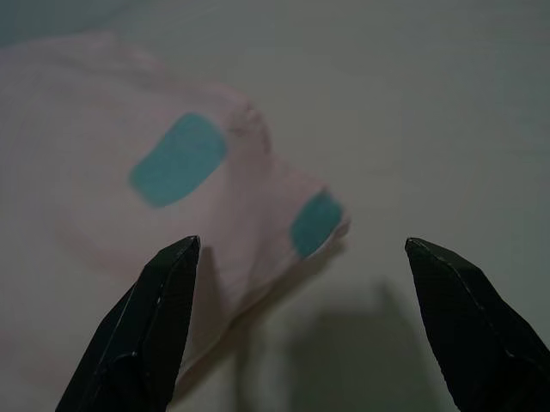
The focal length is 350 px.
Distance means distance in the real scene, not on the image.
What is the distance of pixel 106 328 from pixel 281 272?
0.261 ft

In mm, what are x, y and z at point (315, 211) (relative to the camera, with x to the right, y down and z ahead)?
(19, 4, 162)

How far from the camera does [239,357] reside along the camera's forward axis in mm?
183

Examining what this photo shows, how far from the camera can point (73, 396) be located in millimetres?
60

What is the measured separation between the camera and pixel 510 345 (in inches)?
2.64

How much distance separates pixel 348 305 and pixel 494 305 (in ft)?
0.39

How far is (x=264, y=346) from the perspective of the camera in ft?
0.61

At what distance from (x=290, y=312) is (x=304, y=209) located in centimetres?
6.7

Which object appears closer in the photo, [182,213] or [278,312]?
[182,213]

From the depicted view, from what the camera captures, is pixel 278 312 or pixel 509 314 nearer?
pixel 509 314

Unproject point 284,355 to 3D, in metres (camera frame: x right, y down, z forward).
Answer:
(0.005, 0.080, 0.181)

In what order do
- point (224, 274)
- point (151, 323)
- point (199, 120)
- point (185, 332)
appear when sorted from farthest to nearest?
point (199, 120) > point (224, 274) > point (185, 332) > point (151, 323)

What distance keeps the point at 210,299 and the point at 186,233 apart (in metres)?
0.03

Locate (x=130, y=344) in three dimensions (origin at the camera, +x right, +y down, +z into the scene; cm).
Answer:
(-2.8, 2.7, 6.7)

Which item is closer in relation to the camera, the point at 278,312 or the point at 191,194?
the point at 191,194

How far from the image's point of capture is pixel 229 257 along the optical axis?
0.423ft

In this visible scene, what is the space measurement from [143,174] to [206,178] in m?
0.03

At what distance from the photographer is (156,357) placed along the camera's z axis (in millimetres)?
74

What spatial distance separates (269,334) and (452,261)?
122 mm

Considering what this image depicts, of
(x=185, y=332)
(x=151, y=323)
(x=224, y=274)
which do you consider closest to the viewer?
(x=151, y=323)

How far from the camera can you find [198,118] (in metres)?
0.17

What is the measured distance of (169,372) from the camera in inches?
3.16

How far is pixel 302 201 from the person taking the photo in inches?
6.35
